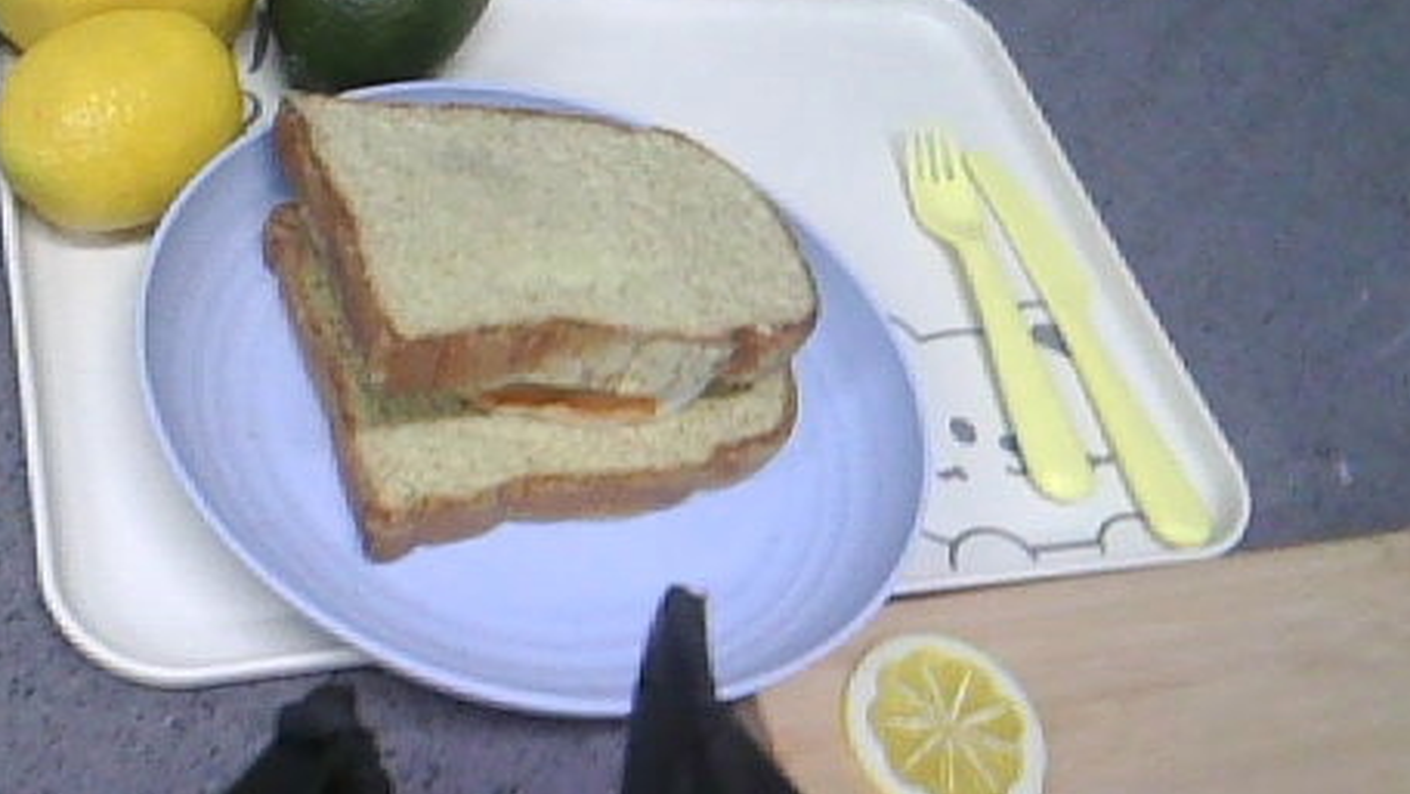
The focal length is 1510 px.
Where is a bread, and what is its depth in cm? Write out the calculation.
Position in the image: (632, 276)
Edge pixels: (318, 240), (814, 285)
Apparent size = √((814 − 318)² + (285 − 240)²) = 498 px
Physical size ≈ 13.9 cm
Depth = focal length × physical size / apparent size = 1510 × 13.9 / 498 = 42.1 cm
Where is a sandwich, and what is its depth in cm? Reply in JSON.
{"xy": [555, 307], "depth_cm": 37.7}
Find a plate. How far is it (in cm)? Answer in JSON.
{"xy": [521, 616], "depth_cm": 40.5}
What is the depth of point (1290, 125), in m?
0.640
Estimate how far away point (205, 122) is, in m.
0.424
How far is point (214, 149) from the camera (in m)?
0.431
